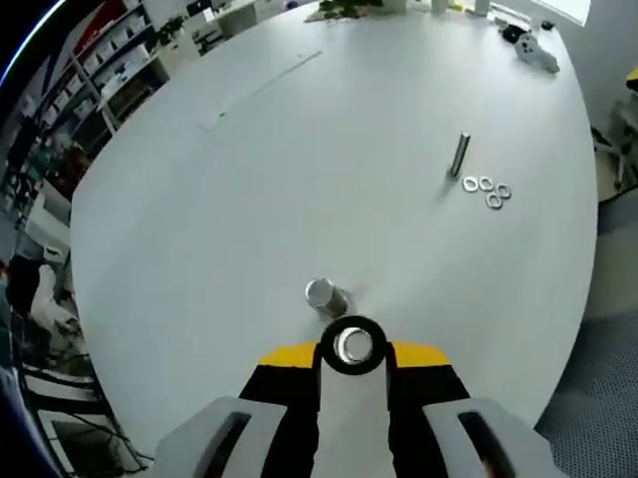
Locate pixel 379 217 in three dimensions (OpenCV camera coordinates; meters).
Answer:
(0.057, -0.021, 0.229)

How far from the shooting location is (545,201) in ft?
0.615

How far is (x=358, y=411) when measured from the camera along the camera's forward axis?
162 millimetres

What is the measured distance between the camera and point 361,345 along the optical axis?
0.184 metres

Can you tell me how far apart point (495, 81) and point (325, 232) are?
1.369 ft

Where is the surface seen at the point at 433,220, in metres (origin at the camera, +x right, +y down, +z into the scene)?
(0.108, -0.018, 0.214)

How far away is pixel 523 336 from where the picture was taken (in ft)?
0.483

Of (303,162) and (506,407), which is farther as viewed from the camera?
(303,162)

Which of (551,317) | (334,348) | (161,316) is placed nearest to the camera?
(334,348)

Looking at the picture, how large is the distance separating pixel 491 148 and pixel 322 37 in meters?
0.521

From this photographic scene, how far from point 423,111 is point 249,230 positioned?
27.0 cm

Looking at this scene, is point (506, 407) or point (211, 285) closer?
point (506, 407)

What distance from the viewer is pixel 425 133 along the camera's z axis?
261 mm

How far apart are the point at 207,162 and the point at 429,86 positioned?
0.360 metres

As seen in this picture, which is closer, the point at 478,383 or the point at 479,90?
the point at 478,383

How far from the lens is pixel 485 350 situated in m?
0.155

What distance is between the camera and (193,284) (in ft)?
0.810

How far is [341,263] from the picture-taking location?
0.219 metres

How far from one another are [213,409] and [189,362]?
0.672 ft

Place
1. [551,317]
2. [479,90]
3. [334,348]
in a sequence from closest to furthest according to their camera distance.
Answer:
[334,348], [551,317], [479,90]

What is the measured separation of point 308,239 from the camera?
0.236m

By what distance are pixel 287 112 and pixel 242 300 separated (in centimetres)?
27.1

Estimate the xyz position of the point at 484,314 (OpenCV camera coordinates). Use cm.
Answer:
(13.9, 6.6, 16.8)
